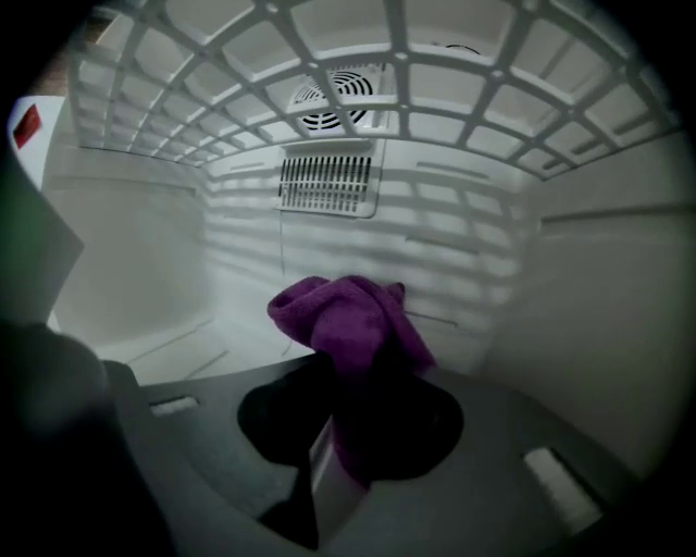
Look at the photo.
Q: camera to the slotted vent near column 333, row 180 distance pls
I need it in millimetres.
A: 127 mm
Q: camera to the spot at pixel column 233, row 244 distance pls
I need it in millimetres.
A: 168 mm
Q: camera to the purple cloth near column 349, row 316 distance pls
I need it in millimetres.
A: 88 mm
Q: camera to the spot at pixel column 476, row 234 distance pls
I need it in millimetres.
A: 103 mm
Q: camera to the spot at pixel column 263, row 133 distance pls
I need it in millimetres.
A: 93 mm
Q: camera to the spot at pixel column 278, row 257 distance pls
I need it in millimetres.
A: 155 mm
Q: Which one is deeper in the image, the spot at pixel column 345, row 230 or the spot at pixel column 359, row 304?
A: The spot at pixel column 345, row 230
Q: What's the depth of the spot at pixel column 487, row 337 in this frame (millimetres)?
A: 114 mm
